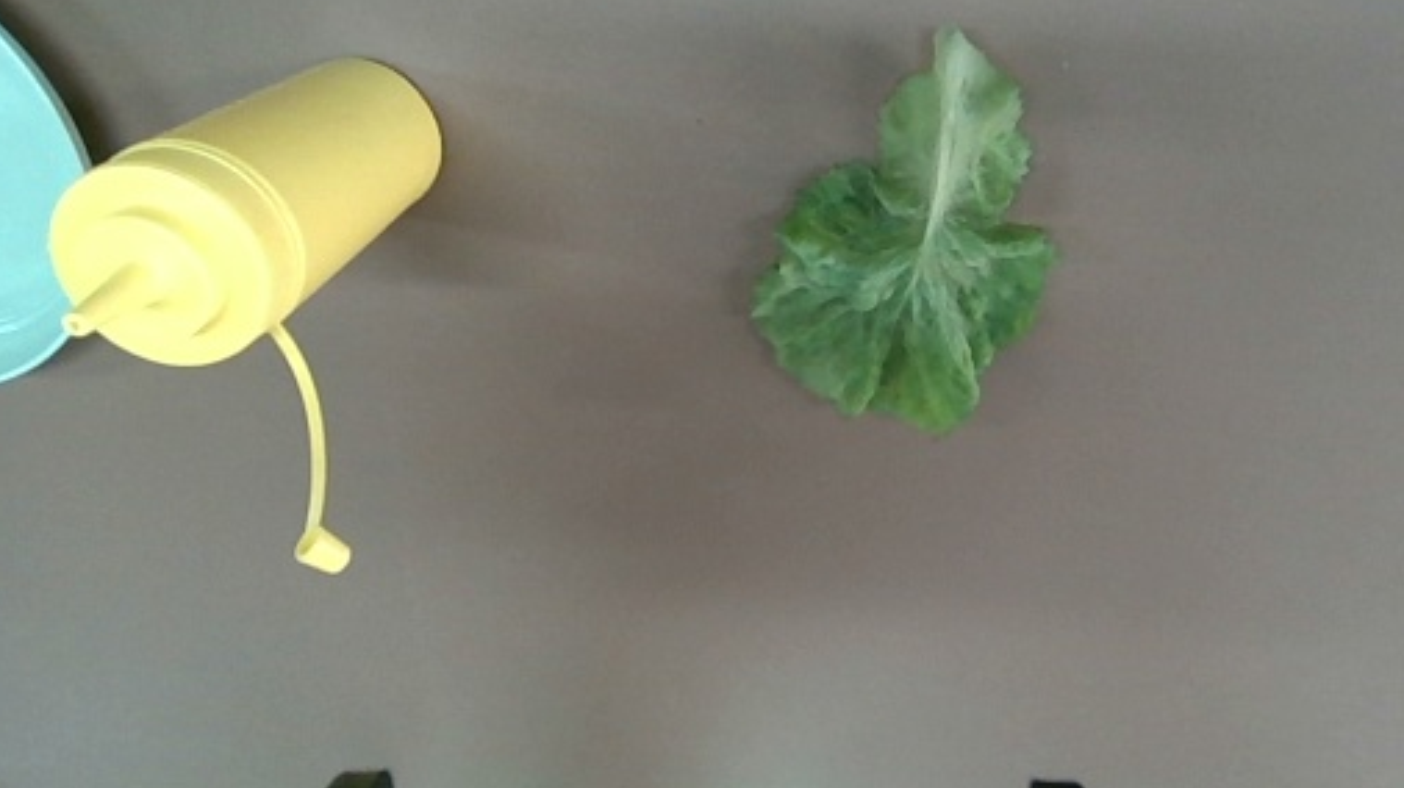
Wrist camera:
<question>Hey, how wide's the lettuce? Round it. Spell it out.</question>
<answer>four inches</answer>
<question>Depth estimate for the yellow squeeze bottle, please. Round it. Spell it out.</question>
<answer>twelve inches</answer>
